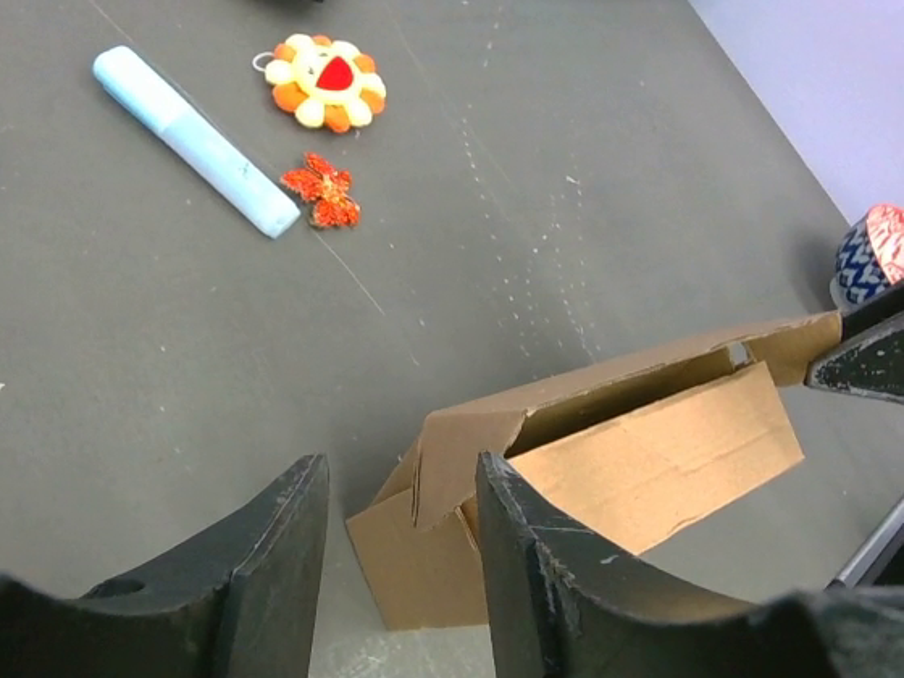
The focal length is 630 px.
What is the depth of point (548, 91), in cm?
47.0
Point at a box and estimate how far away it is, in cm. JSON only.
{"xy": [640, 443], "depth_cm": 23.6}
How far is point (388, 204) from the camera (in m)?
0.360
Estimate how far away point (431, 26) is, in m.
0.442
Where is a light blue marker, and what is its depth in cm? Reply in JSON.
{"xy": [123, 73], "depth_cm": 29.8}
